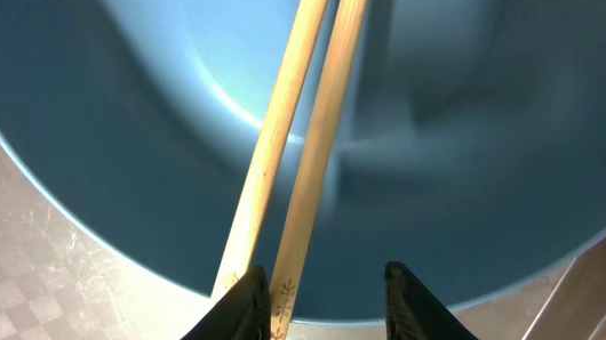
**Question:** I want the one farther from the camera, the surface at (x=313, y=73) or the surface at (x=38, y=172). Answer in a sentence.
**Answer:** Checking the surface at (x=313, y=73) against the surface at (x=38, y=172), the farther from the camera turns out to be the surface at (x=313, y=73).

**Question:** the surface at (x=438, y=38) or the surface at (x=207, y=316) nearer to camera
Answer in a sentence.
**Answer:** Of the surface at (x=438, y=38) and the surface at (x=207, y=316), the one in front from the camera's view is the surface at (x=207, y=316).

**Question:** Say the depth of the surface at (x=579, y=158). A rough figure will do. Answer in a sentence.
**Answer:** The distance from the camera to the surface at (x=579, y=158) comes out to 11 cm.

